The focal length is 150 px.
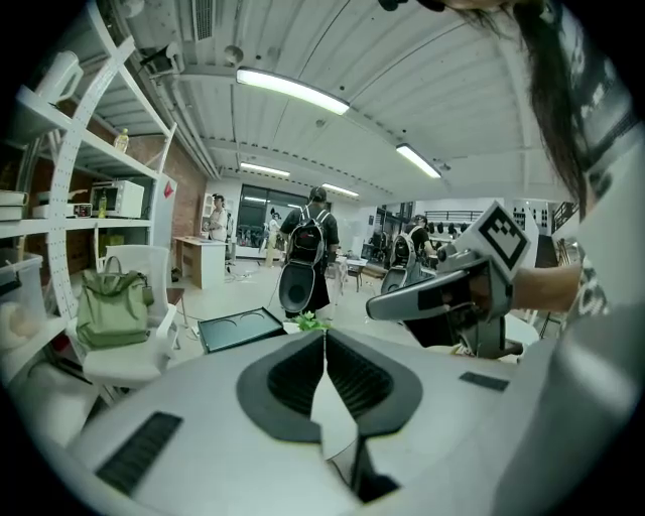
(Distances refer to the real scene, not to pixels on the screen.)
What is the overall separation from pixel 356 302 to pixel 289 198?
365.6 cm

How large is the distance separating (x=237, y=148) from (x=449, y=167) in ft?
13.17

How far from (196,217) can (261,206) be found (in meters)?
1.87

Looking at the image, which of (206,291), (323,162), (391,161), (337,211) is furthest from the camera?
(337,211)

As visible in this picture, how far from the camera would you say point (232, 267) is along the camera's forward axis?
3339 mm

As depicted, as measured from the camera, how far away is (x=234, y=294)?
2.10m

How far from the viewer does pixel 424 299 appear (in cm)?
11.6

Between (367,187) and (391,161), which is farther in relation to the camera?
(367,187)

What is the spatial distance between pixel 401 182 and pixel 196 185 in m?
5.35

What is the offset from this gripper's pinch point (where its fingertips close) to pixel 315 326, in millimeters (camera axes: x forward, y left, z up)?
(384, 36, -185)

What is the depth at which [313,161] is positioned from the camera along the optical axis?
3342mm

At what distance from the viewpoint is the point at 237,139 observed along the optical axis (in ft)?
7.66

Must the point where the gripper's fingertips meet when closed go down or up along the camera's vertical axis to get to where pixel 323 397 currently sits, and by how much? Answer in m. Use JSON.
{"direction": "down", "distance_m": 0.288}

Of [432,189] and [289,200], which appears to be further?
[289,200]

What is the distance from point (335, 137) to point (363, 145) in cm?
54.9

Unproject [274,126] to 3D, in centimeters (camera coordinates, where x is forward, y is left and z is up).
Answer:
(209.4, 85.5, 225.7)

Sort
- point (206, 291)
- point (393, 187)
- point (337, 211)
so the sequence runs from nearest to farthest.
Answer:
point (206, 291) → point (393, 187) → point (337, 211)

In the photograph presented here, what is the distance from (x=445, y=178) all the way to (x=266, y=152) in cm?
413.1

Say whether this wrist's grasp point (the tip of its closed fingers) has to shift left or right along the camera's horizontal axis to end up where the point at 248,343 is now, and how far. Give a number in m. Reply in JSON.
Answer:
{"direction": "left", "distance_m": 0.221}

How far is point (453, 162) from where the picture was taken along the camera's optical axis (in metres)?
2.11

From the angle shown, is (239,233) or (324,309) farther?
(239,233)

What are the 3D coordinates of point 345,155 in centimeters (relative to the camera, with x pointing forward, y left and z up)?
(289.9, -45.1, 216.5)

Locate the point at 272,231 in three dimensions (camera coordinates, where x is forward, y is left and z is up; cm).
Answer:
(389.6, 136.5, 67.4)

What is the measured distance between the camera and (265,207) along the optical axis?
169.42 inches

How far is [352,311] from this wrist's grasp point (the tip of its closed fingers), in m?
2.29

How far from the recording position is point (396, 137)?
78.74 inches

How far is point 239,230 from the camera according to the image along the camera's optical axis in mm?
4181
